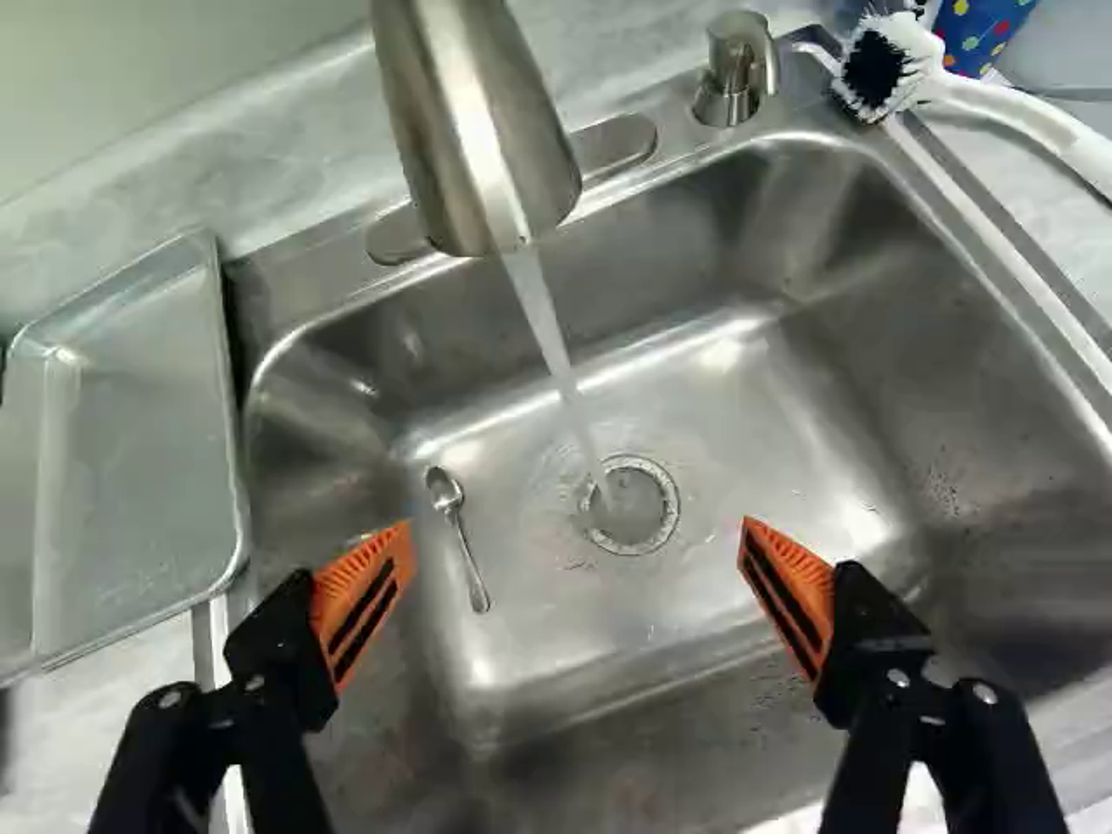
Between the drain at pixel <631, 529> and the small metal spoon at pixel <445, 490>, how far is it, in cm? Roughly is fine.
22
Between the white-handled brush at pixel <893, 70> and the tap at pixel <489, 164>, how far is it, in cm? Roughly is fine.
35
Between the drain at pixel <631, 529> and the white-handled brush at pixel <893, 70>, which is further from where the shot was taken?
drain
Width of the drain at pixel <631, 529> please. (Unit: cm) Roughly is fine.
11
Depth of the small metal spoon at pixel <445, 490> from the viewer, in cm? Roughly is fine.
48
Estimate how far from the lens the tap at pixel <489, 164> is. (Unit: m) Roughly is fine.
0.10
